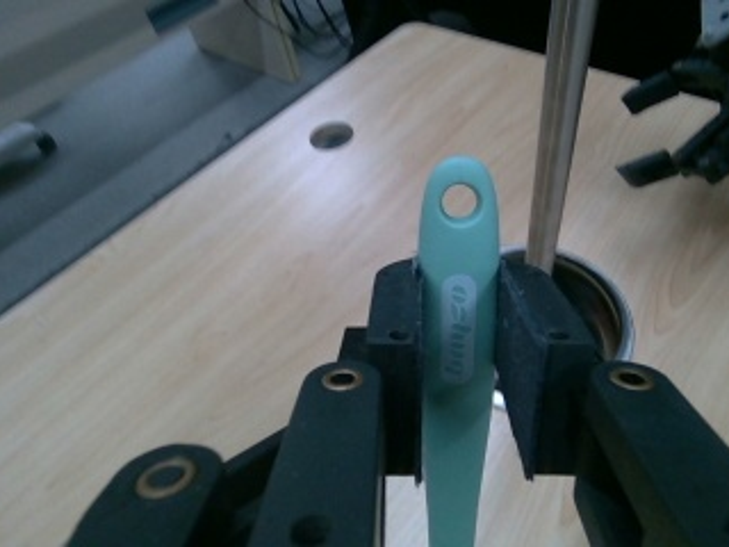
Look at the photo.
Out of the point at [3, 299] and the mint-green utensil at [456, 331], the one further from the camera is the point at [3, 299].
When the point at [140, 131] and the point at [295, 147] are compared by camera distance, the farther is the point at [140, 131].
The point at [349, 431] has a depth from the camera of 2.4 inches.
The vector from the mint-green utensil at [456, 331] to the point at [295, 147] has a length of 19.1 inches.
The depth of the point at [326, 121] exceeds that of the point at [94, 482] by 8.2 inches.
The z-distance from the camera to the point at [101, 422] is 15.2 inches.
